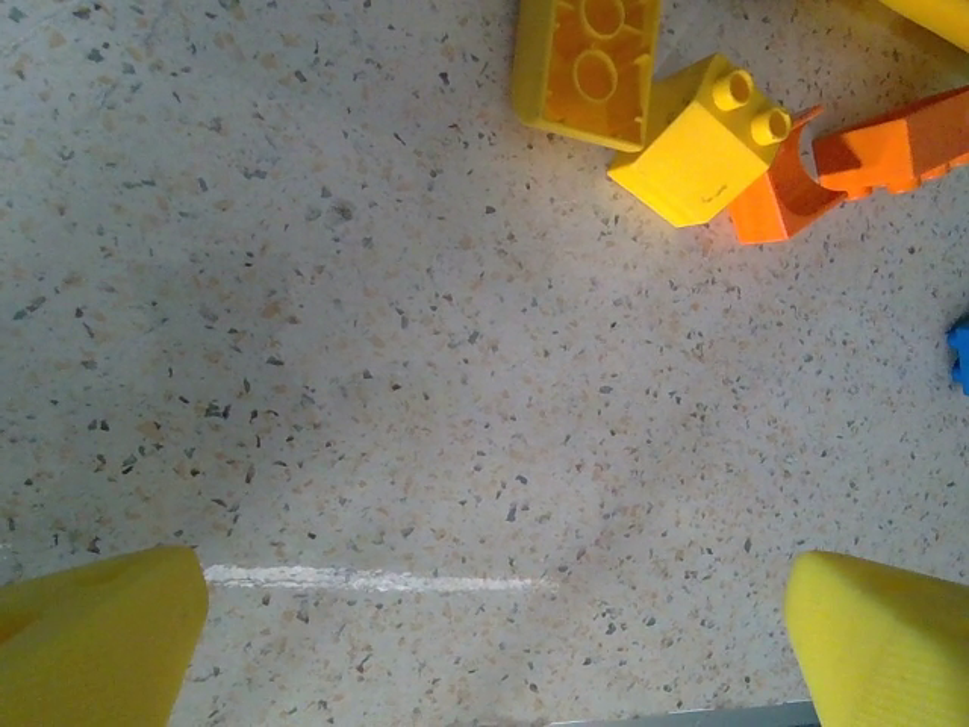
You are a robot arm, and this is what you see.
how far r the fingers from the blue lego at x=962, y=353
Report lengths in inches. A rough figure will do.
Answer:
10
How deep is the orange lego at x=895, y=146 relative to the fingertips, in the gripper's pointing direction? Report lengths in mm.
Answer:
131
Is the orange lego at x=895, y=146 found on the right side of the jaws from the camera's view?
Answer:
Yes
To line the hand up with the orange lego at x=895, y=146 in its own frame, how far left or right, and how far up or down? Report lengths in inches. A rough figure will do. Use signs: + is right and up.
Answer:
(5, 2)
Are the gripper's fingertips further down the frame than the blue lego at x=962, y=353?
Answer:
Yes
